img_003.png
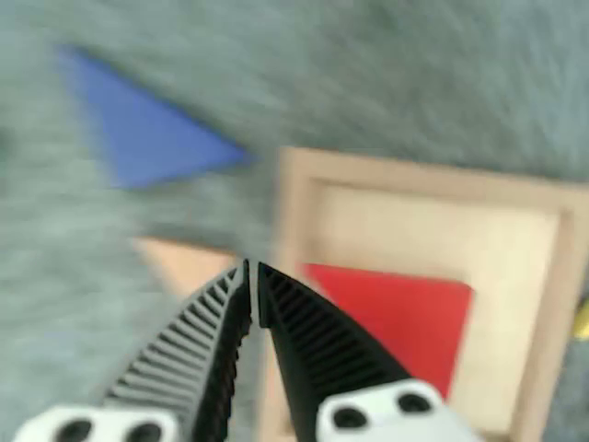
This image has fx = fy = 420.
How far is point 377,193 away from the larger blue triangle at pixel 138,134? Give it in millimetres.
79 millimeters.
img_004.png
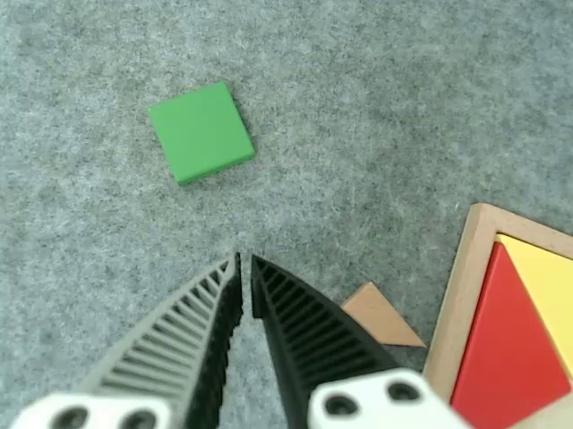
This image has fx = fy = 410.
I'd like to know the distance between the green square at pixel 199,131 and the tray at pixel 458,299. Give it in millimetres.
128 millimeters.
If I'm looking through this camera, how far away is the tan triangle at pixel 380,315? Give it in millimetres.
166 millimeters.
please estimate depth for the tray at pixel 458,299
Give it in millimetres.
166 millimeters.
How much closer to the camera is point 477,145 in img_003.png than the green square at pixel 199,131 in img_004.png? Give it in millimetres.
31 millimeters.
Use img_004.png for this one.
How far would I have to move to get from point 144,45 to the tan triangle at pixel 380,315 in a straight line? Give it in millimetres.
158 millimeters.
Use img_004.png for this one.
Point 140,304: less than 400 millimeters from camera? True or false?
True.
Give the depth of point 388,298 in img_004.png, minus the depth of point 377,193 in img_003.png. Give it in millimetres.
31 millimeters.
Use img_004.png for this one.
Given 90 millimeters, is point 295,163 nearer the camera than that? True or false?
False.
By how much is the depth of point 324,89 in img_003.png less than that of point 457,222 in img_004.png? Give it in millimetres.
43 millimeters.
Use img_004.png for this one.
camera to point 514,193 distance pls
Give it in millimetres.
184 millimeters.
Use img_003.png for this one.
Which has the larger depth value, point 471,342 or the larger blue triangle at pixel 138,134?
Point 471,342.
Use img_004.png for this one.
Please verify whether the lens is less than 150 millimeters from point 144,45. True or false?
False.
